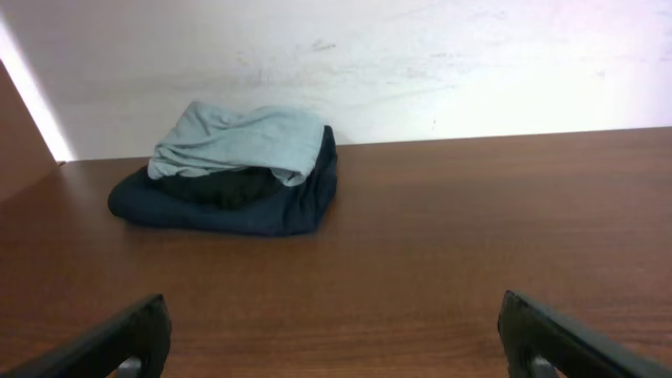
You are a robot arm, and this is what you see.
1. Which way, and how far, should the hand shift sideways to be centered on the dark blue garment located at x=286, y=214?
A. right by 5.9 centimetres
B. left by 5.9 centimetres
B
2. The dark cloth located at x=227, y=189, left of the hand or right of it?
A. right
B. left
B
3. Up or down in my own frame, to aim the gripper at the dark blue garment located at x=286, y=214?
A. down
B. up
A
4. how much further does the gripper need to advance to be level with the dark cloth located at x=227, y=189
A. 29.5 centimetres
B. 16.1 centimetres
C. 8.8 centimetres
A
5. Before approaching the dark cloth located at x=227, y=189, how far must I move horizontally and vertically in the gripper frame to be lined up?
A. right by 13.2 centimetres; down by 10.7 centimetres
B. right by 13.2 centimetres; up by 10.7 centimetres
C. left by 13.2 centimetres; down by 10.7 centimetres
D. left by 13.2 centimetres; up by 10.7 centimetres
C
